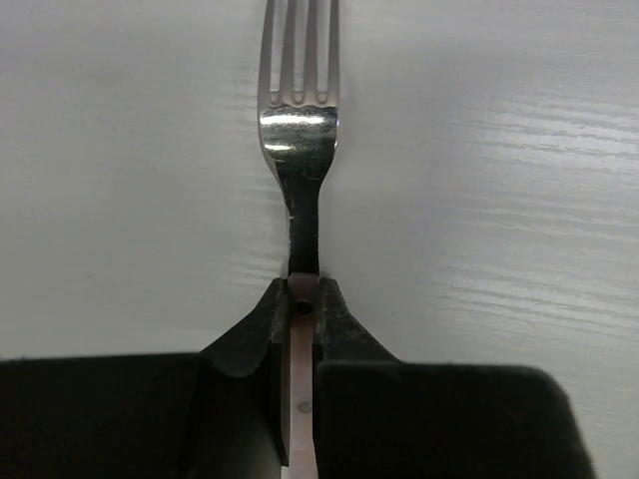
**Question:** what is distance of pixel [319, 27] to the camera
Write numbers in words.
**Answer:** Twelve centimetres

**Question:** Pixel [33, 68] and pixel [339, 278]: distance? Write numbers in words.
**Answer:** Thirteen centimetres

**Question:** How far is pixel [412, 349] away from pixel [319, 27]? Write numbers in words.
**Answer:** Twelve centimetres

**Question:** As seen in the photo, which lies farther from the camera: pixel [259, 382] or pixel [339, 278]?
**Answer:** Pixel [339, 278]

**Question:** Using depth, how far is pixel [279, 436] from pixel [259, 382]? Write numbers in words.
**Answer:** Three centimetres

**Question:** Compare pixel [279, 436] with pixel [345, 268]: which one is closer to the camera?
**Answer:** Pixel [279, 436]

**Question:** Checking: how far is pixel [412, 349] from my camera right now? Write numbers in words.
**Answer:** Fifteen centimetres

